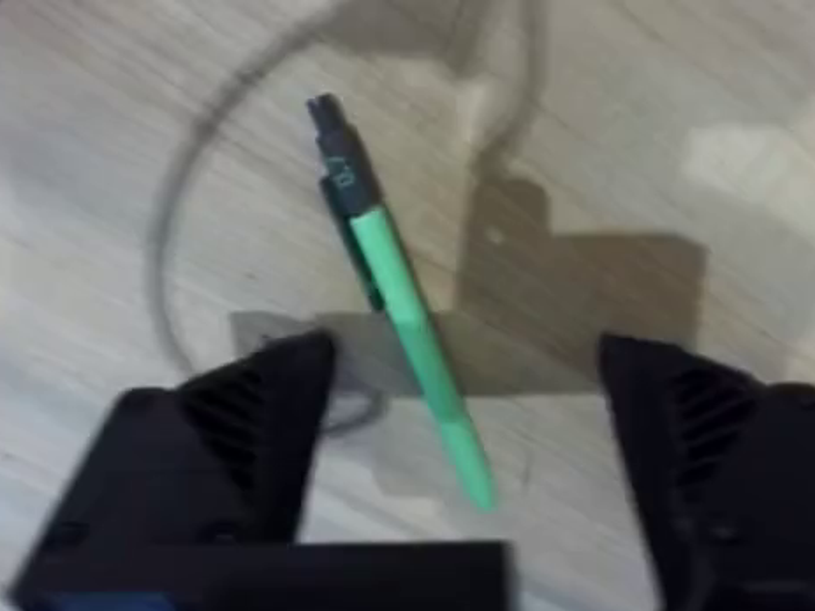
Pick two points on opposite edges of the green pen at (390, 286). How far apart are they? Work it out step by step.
True span ≈ 14.6 cm
Opposite edges: (314, 98), (481, 507)
Span in the image = √((481 − 314)² + (507 − 98)²) = 442 px
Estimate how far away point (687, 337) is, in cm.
20.6
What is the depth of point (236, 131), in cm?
18.2
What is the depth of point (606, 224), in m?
0.192
